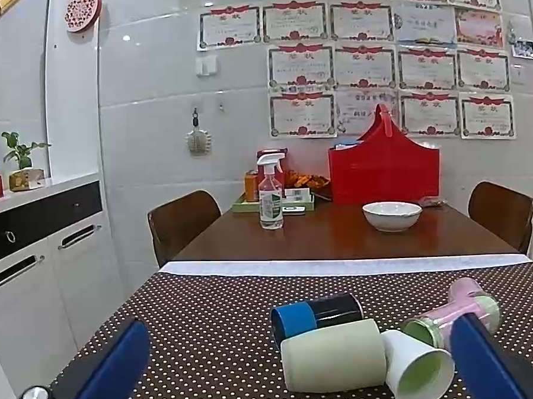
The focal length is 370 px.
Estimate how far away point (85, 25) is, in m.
1.353
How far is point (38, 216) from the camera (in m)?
1.122
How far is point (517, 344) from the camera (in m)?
0.418
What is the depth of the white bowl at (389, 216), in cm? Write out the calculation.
Real span ≈ 14.7 cm
Opposite edges: (365, 216), (418, 216)
Span in pixels = 418 - 365 = 53 px
Distance = focal length × real span / span in pixels = 370 × 14.7 / 53 = 102.6 cm
